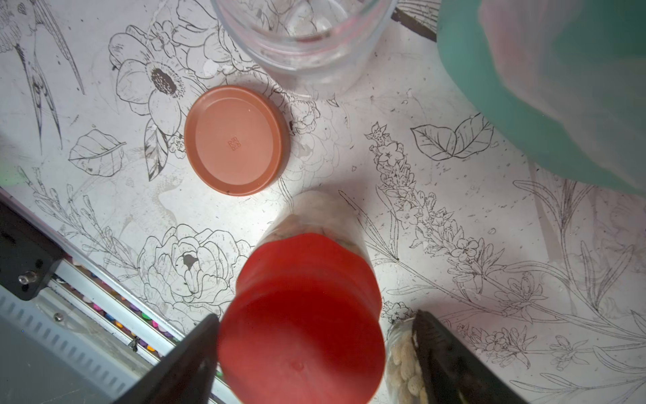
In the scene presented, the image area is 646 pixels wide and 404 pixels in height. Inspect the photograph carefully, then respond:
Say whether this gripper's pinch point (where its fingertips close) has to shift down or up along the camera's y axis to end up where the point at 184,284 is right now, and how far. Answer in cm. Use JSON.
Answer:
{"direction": "down", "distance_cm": 3.2}

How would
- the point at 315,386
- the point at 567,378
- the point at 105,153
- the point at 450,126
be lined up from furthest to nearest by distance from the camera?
the point at 567,378, the point at 105,153, the point at 450,126, the point at 315,386

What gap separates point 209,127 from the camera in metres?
0.179

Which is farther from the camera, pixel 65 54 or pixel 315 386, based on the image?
pixel 65 54

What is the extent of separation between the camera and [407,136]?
0.189 m

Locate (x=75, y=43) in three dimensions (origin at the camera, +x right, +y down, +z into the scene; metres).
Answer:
(-0.201, -0.120, 0.189)

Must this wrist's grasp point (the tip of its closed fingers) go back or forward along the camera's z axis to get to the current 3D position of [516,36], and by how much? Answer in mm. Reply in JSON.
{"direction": "back", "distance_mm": 28}

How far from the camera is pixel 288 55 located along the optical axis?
94 millimetres

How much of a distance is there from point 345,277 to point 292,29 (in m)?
0.178

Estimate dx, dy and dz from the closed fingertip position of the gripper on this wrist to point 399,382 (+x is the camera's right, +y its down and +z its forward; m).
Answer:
(0.062, 0.082, 0.079)

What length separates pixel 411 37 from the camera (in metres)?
0.173

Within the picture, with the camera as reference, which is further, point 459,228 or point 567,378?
point 567,378

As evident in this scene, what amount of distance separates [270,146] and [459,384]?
164 millimetres

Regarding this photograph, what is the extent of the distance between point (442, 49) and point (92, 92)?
287 millimetres

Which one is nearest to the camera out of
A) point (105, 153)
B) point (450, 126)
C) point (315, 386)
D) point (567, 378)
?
point (315, 386)

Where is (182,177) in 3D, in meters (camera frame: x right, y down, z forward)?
(-0.124, -0.018, 0.209)

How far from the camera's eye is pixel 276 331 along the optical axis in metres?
0.078

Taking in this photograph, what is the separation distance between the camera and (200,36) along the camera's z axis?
0.596 feet

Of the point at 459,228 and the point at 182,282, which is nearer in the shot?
the point at 459,228

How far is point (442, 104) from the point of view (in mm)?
182

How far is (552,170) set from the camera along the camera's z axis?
0.173 meters

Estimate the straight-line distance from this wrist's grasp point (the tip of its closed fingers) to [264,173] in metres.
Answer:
0.121

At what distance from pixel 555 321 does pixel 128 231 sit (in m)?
0.424

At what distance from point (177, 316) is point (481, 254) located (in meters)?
0.310

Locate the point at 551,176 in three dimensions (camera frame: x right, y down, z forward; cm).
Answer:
(19.5, -1.7, 18.9)

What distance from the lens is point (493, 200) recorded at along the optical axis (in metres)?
0.196

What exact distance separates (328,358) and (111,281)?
273 mm
